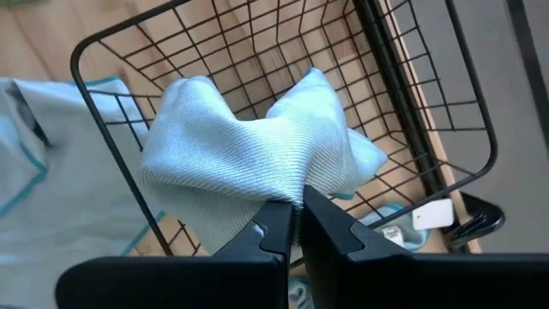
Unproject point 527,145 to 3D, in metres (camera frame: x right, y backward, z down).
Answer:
(1.219, -1.322, -0.042)

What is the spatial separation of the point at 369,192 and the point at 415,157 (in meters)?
0.073

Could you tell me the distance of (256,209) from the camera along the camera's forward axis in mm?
105

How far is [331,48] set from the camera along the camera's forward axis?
1.085ft

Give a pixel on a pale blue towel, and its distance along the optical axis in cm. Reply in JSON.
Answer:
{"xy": [249, 163], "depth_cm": 10.4}

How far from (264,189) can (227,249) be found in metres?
0.036

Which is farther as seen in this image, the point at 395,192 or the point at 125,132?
the point at 395,192

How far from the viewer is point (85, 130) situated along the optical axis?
31.5 centimetres

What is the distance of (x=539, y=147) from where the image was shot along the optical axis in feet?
4.364

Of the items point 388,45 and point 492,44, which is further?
point 492,44

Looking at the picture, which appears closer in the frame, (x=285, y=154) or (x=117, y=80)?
(x=285, y=154)

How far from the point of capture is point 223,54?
32.1 centimetres

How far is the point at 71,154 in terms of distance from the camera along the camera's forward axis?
12.47 inches

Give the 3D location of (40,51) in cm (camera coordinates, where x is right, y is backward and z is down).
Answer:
(-25.4, -30.2, -11.3)

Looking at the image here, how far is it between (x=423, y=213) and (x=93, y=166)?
1.319ft

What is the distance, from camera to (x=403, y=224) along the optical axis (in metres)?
0.354

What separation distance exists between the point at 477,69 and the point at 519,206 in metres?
0.704

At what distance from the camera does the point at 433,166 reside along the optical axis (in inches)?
13.52
